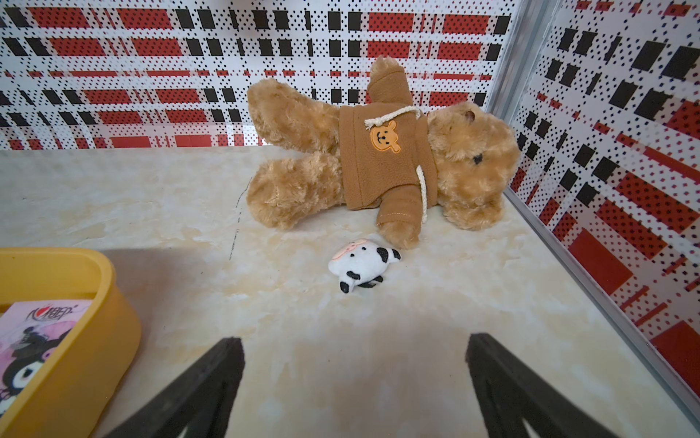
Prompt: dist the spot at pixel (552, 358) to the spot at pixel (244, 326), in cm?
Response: About 25.8 cm

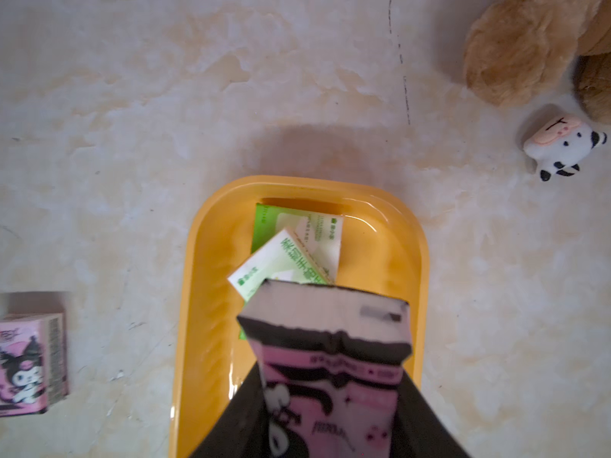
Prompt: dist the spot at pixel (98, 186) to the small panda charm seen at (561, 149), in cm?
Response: About 42.2 cm

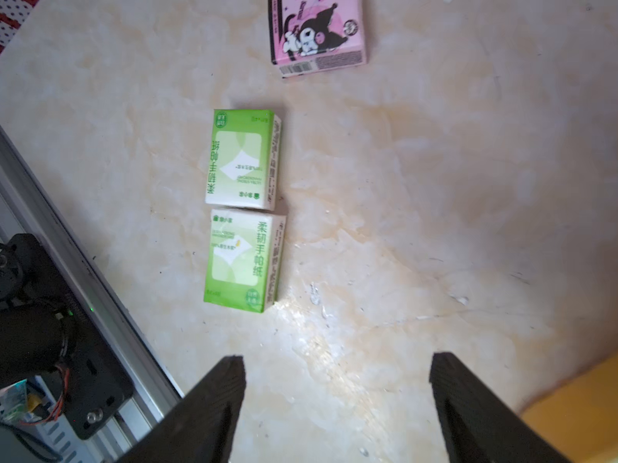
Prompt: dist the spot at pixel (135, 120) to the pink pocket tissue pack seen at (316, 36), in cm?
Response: About 19.9 cm

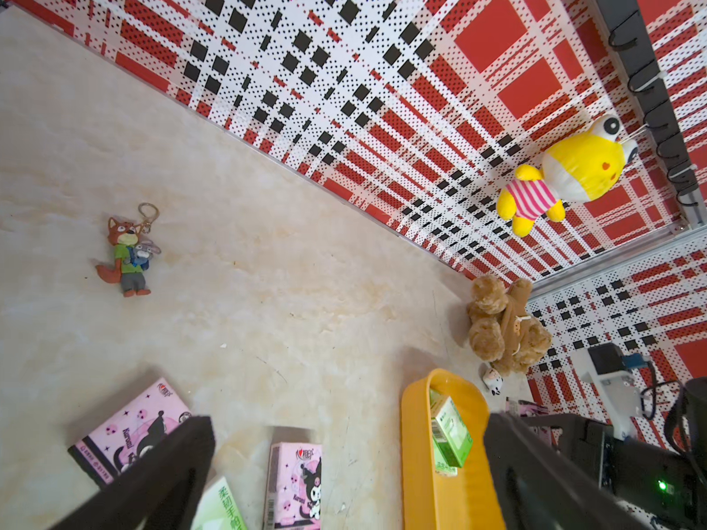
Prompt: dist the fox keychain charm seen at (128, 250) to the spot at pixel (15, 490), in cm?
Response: About 18.6 cm

